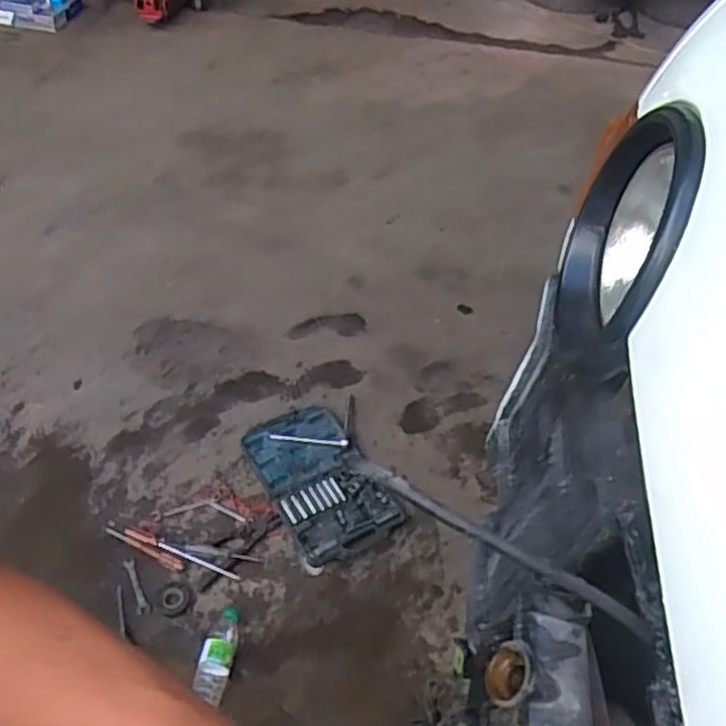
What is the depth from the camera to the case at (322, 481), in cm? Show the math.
Edge pixels: (288, 412), (362, 552)
Real span parallel to the image plane ≈ 37.2 cm
Span in pixels = √((362 − 288)² + (552 − 412)²) = 158 px
Focal length ≈ 690 px
Depth = focal length × real span ÷ span in pixels = 690 × 37.2 ÷ 158 = 162.5 cm
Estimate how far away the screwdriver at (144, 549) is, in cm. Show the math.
Edge pixels: (107, 526), (182, 570)
Real span parallel to the image plane ≈ 18.9 cm
Span in pixels = √((182 − 107)² + (570 − 526)²) = 87 px
Depth = focal length × real span ÷ span in pixels = 690 × 18.9 ÷ 87 = 149.9 cm
